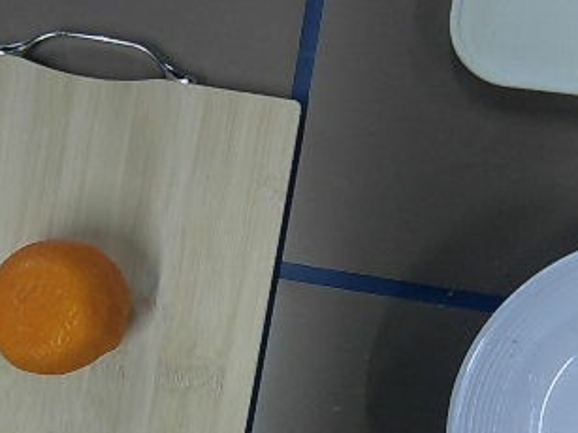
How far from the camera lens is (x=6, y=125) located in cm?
48.9

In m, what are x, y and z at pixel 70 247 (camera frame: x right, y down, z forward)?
(-0.115, 0.016, 0.450)

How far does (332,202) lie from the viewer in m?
0.501

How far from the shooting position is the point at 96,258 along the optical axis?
45.4 centimetres

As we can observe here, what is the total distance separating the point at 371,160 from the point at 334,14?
0.084 m

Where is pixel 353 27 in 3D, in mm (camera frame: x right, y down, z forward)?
(35, -105, 497)

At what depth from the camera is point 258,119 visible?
48.9 centimetres

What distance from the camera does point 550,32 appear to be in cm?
49.4

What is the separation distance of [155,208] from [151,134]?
0.136 ft

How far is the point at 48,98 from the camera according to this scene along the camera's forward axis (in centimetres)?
48.9

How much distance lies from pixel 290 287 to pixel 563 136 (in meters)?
0.170

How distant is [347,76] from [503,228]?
0.122 metres

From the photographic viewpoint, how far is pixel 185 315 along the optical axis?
0.490 meters

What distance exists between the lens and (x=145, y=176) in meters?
0.489

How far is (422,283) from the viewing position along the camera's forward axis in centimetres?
50.4

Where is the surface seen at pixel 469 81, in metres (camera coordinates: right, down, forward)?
(0.098, -0.074, 0.498)

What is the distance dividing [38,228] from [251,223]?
123 mm

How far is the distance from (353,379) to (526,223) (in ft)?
0.427
